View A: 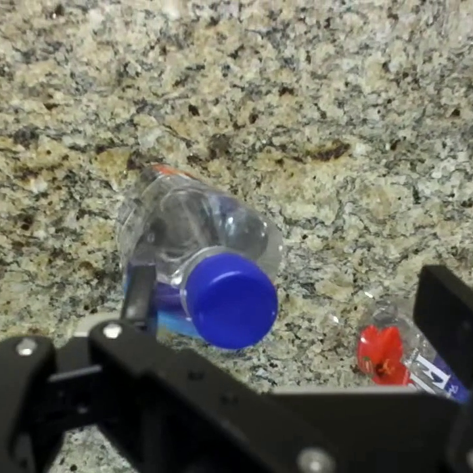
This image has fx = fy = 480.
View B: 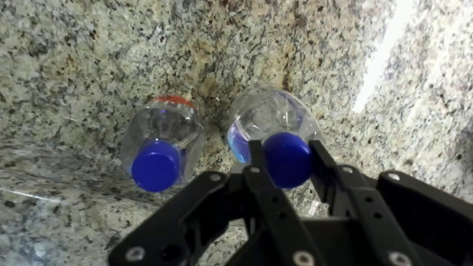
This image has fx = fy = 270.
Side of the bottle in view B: left.
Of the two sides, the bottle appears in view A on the right.
